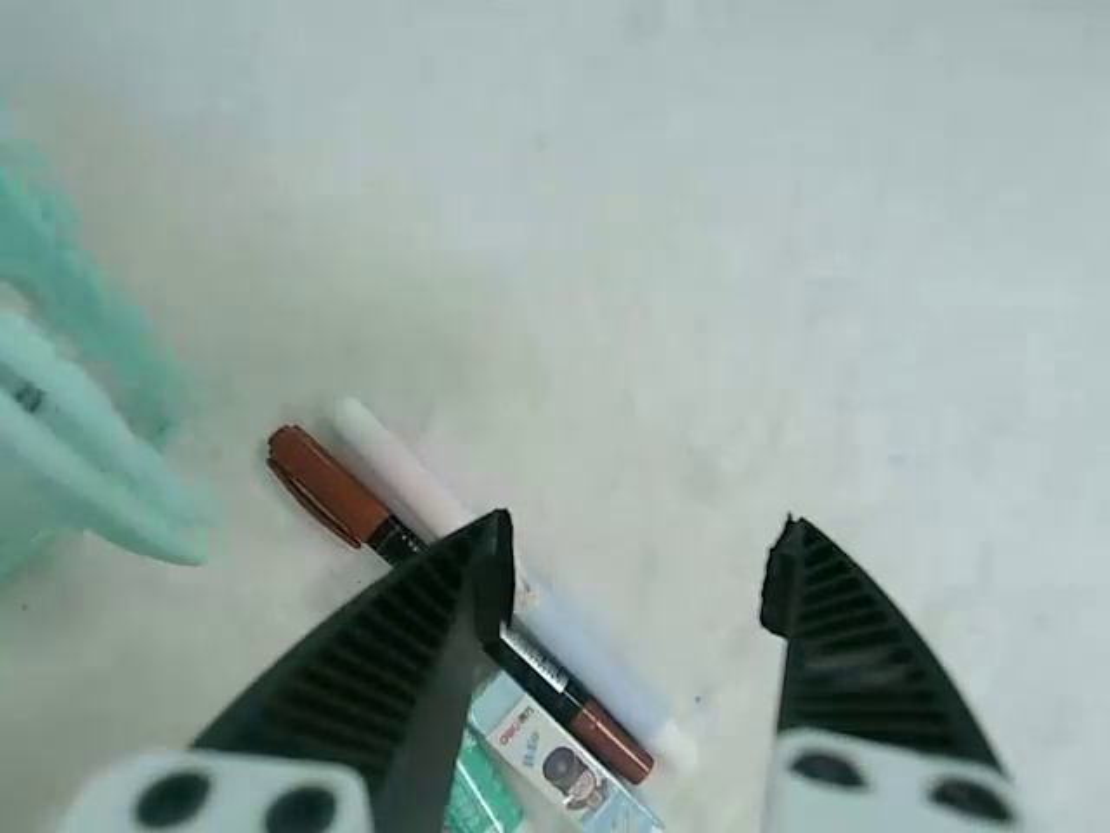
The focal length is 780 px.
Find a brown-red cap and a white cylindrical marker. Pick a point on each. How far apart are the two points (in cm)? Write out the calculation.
Brown-red cap: at (330, 493), depth ~ 22.7 cm
White cylindrical marker: at (372, 452), depth ~ 23.4 cm
Offset across the image ~ 1.5 cm
Depth offset = 23.4 - 22.7 = 0.7 cm
Distance = sqrt(offset across the image**2 + depth offset**2) = sqrt(1.5**2 + 0.7**2) = 1.7 cm
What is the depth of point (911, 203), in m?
0.277
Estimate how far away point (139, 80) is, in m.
0.257
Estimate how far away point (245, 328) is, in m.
0.241
